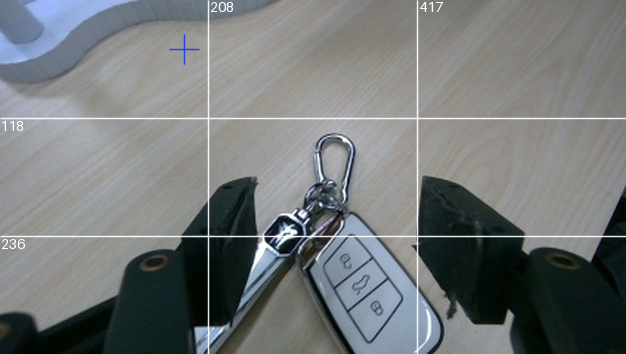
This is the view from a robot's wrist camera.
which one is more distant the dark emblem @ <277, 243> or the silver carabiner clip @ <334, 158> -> silver carabiner clip
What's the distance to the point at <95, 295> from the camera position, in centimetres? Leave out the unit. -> 14.2
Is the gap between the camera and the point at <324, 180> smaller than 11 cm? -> no
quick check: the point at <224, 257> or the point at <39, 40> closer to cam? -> point at <224, 257>
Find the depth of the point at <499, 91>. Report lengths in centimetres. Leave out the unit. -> 20.0
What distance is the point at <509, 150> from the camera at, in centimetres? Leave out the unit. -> 18.1
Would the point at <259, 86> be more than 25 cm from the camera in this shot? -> no
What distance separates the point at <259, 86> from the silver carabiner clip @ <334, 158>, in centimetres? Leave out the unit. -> 6.8
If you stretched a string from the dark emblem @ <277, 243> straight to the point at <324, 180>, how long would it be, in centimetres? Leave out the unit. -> 4.2
